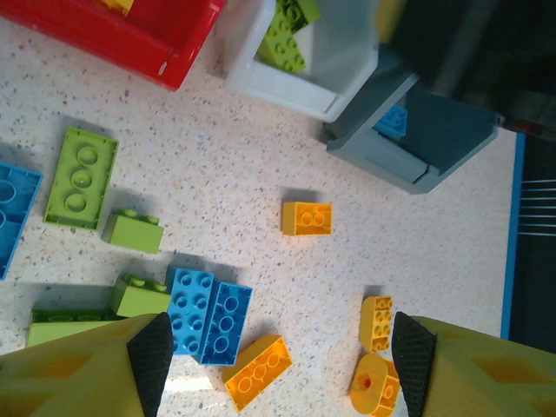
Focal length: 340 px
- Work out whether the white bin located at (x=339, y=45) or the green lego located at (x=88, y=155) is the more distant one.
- the white bin
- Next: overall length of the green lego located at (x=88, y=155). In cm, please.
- 6.2 cm
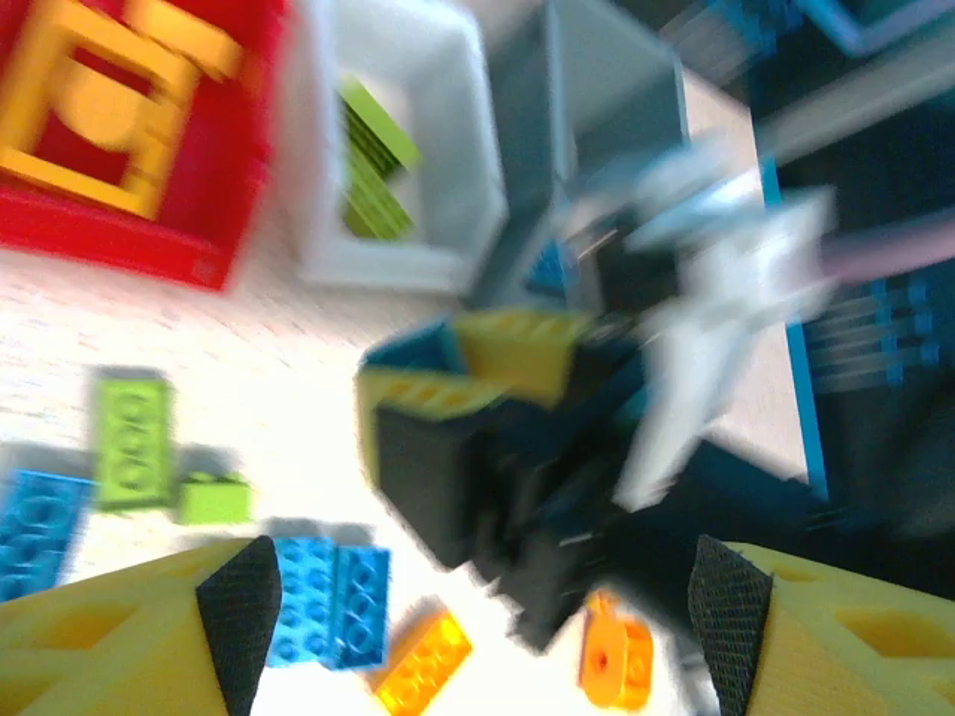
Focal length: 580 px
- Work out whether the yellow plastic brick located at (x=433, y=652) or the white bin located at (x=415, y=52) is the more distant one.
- the white bin
